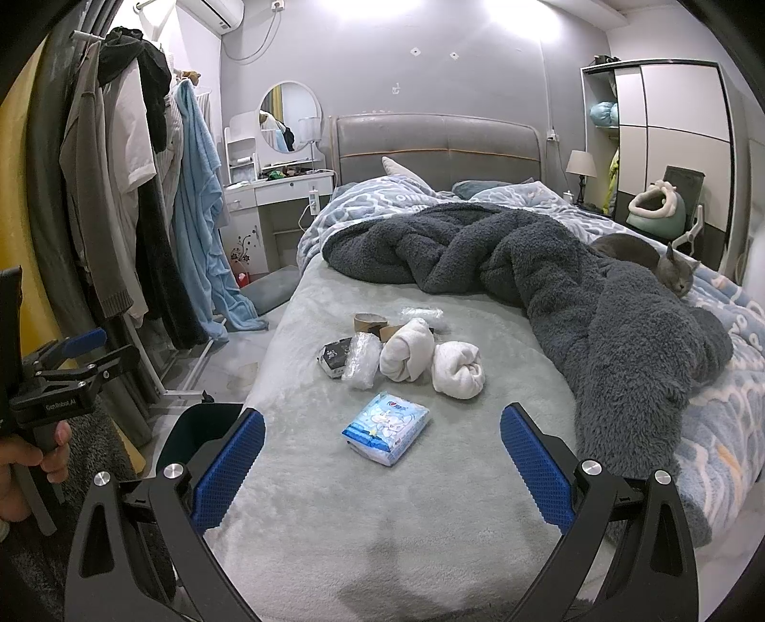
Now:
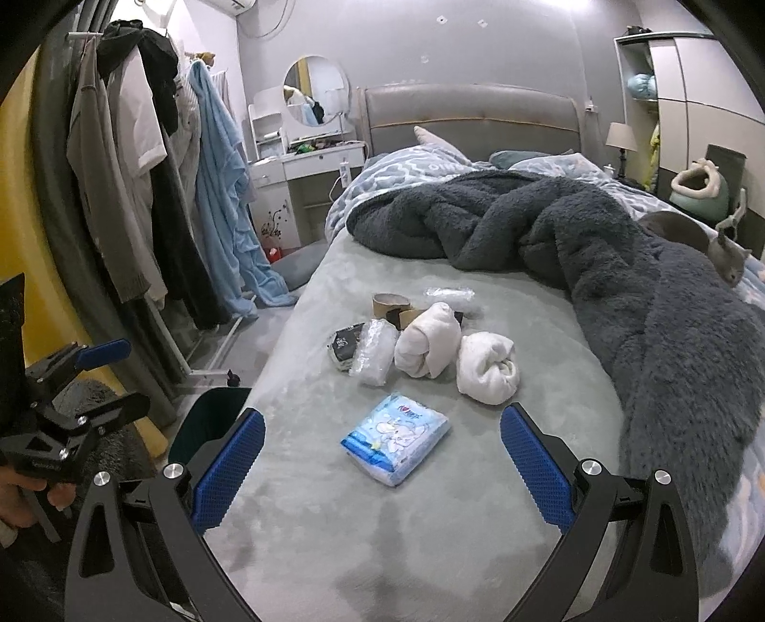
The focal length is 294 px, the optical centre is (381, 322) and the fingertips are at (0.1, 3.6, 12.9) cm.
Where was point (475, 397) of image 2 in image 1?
[449, 393]
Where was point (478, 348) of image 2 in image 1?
[450, 353]
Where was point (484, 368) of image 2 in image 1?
[456, 369]
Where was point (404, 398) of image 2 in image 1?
[391, 396]
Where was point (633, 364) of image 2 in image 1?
[580, 361]
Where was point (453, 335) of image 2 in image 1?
[429, 344]
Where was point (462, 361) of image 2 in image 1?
[437, 365]
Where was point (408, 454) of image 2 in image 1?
[400, 438]
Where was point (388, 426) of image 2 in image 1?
[381, 417]
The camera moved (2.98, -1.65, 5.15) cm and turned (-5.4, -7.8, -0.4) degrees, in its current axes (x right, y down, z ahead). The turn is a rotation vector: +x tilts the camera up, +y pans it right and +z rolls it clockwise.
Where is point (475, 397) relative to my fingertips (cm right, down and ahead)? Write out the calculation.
Match in image 1: (449, 393)
Lens distortion: small
Without the rotation = (449, 393) rotated by (5.4, 7.8, 0.4) degrees = (491, 367)
Parallax in y = 367 - 397 = -30 px
Pixels from centre = 367 - 322 = 45 px
Depth = (focal length * move down - pixels from centre * move ahead) / parallax = (294 * (-1.65) - 45 * 5.15) / (-30) = (-485.1 - 231.75) / (-30) = -716.85 / (-30) = 23.9 cm
Right of the camera ~ 8.1 cm
Down from the camera ~ 6.5 cm
From the fingertips = (right, down, depth) - fingertips = (8.1, 6.5, 23.9) - (0.1, 3.6, 12.9) = (8.0, 2.9, 11.0) cm
Would closing now pinch that exact spot? no
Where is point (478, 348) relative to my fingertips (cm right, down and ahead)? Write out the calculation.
Match in image 1: (450, 353)
Lens distortion: small
Without the rotation = (450, 353) rotated by (5.4, 7.8, 0.4) degrees = (493, 326)
Parallax in y = 326 - 348 = -22 px
Pixels from centre = 326 - 322 = 4 px
Depth = (focal length * move down - pixels from centre * move ahead) / parallax = (294 * (-1.65) - 4 * 5.15) / (-22) = (-485.1 - 20.6) / (-22) = -505.7 / (-22) = 23.0 cm
Right of the camera ~ 7.9 cm
Down from the camera ~ 2.1 cm
From the fingertips = (right, down, depth) - fingertips = (7.9, 2.1, 23.0) - (0.1, 3.6, 12.9) = (7.8, -1.5, 10.1) cm
Would closing now pinch that exact spot? no
